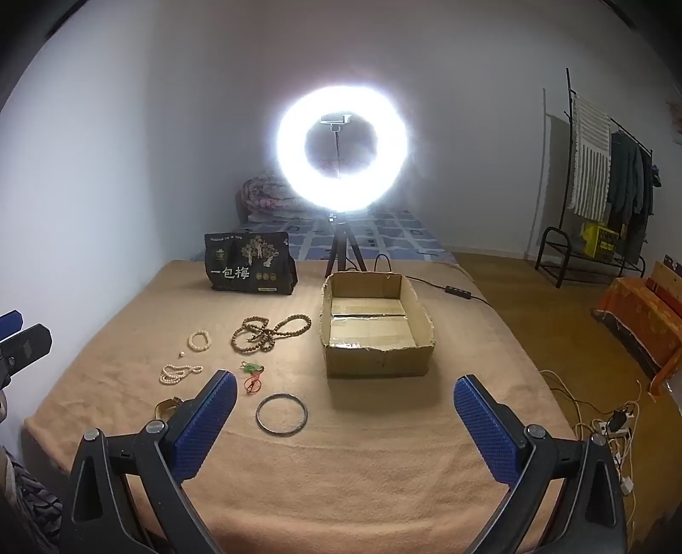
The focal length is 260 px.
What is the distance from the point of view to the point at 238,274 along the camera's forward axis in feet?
2.037

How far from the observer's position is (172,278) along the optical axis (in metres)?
0.693

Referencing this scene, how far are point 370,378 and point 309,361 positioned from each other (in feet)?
0.349

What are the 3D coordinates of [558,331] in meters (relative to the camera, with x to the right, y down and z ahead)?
(1.106, 0.184, 1.002)

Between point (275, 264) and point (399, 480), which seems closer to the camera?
point (399, 480)

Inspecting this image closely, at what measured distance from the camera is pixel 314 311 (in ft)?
1.854

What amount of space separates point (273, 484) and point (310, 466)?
5.1 cm

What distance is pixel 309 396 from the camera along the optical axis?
36.3 cm

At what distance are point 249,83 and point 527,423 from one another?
1926 millimetres

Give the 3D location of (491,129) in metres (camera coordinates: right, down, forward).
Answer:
(1.112, -1.248, 1.432)

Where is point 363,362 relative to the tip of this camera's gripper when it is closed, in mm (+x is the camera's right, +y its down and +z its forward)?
(28, 59, 240)

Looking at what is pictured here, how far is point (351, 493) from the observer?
0.767 feet

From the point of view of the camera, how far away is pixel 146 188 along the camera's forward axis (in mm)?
603

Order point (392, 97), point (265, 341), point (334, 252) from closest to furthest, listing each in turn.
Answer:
point (265, 341) → point (334, 252) → point (392, 97)

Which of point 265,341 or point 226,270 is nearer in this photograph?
point 265,341

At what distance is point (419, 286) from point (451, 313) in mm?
136

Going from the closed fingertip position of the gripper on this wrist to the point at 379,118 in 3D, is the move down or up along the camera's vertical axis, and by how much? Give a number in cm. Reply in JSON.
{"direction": "up", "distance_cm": 40.0}

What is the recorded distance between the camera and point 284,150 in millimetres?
505

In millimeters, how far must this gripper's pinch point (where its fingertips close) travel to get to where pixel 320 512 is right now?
215

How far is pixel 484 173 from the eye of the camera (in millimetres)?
1612

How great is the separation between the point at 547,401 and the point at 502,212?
1.911 m

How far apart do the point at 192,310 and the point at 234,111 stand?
3.855ft

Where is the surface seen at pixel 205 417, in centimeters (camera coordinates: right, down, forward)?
(-5.0, 4.4, 7.8)

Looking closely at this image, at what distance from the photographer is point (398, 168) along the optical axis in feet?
1.630

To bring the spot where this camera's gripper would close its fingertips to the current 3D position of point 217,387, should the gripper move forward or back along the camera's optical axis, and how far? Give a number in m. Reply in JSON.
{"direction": "back", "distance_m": 0.036}

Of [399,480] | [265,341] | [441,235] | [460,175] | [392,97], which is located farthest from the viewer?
[441,235]
